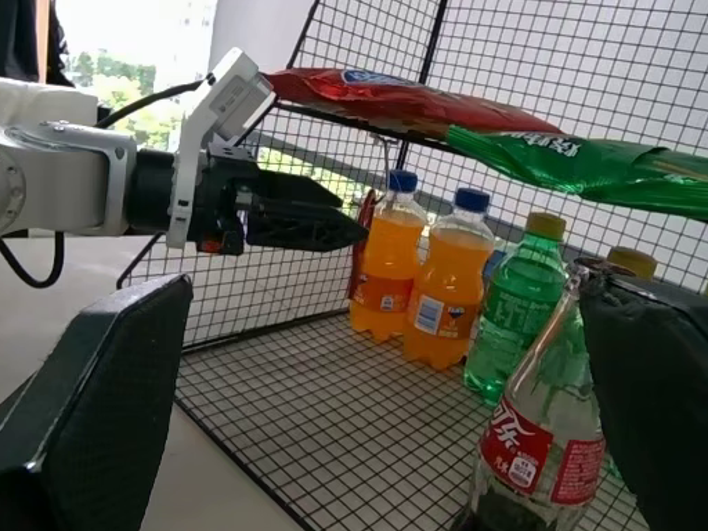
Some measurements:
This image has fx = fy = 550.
How far is point (566, 412) from me, looking through this camera? -> I'd estimate 249 millimetres.
Depth of point (278, 408) from the viewer? -> It's 391 millimetres away.
distance camera point (602, 197) -> About 246 millimetres from the camera.
depth of point (364, 375) -> Estimated at 460 millimetres.
Would point (519, 383) be more than 200 millimetres from the camera in this shot? -> Yes
Now find how far point (371, 367) is from point (566, 412). -> Close to 242 millimetres.
Calculate the distance from point (602, 197) to point (372, 303). -> Just about 283 millimetres.
How far apart, point to point, are point (278, 408) and point (364, 375)? -> Roughly 93 millimetres.
